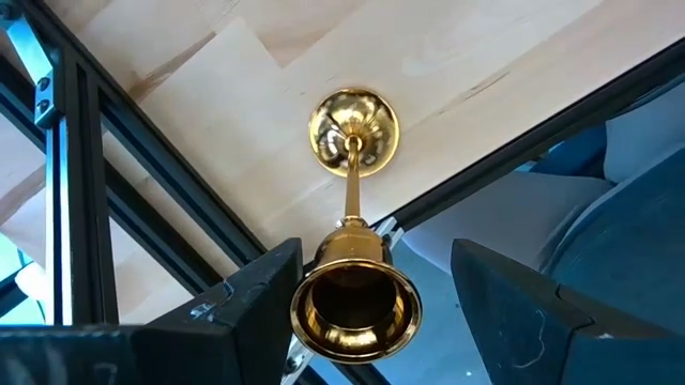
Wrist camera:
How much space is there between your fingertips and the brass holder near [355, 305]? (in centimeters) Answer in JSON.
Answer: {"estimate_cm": 1.8}
